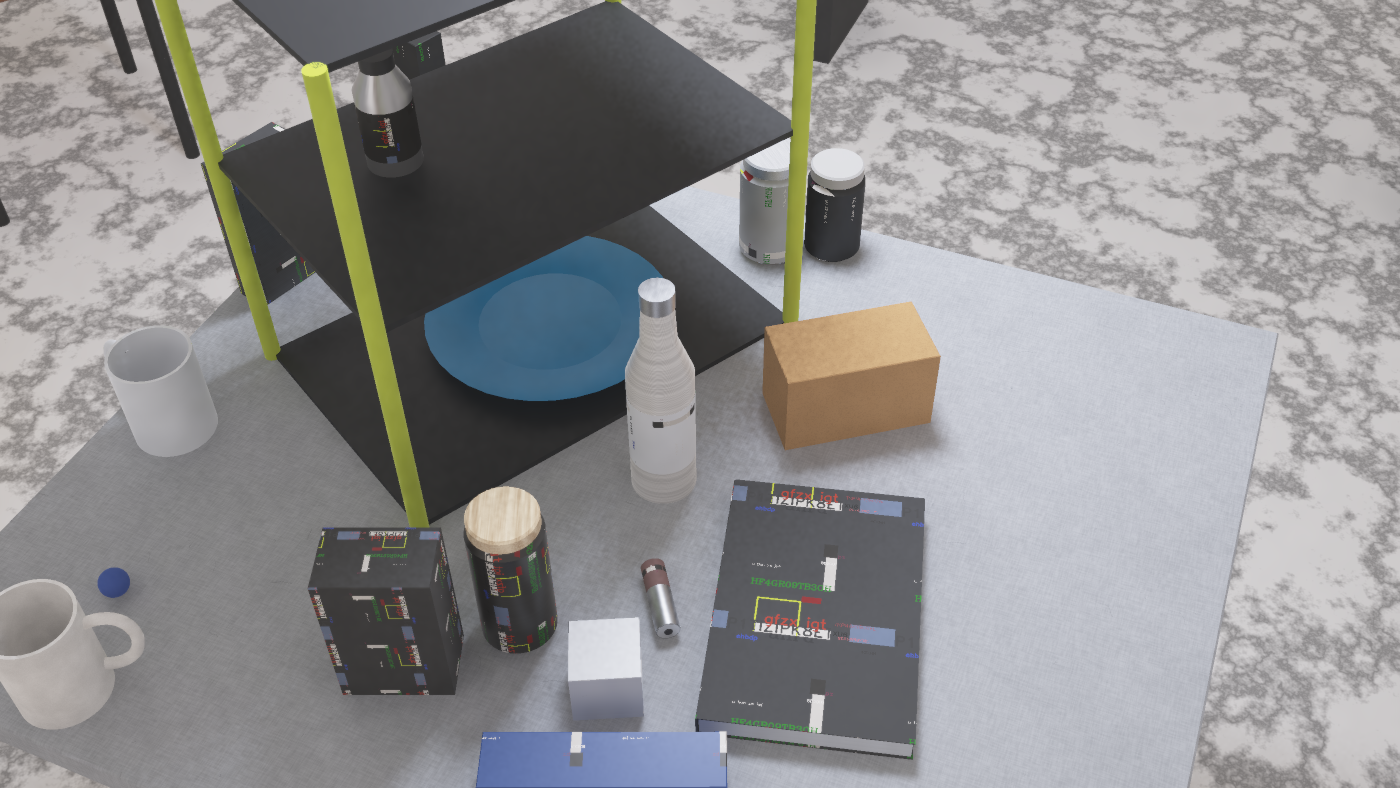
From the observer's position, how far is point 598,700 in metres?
1.123

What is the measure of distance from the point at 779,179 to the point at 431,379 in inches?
15.83

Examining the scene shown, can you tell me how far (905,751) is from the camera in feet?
3.648

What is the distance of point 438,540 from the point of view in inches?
42.91

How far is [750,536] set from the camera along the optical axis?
1.244 m

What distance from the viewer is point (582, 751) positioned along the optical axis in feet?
3.542

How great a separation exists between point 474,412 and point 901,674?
488 millimetres

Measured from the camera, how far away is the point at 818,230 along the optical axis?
1.506m

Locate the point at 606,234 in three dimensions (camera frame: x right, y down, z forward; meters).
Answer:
(-0.102, -0.174, 1.563)

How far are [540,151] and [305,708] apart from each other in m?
0.515

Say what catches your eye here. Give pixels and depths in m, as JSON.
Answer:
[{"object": "box", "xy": [387, 610], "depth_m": 1.077}, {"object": "jar", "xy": [764, 204], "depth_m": 1.471}]

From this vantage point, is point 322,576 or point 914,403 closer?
point 322,576

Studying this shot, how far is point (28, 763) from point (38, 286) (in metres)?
1.026

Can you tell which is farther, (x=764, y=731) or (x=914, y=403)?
(x=914, y=403)

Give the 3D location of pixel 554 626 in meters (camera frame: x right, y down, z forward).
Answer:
(-0.121, 0.193, 1.192)

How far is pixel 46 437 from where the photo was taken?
2355 mm

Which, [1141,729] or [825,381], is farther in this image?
[825,381]

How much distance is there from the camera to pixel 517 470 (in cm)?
132.2
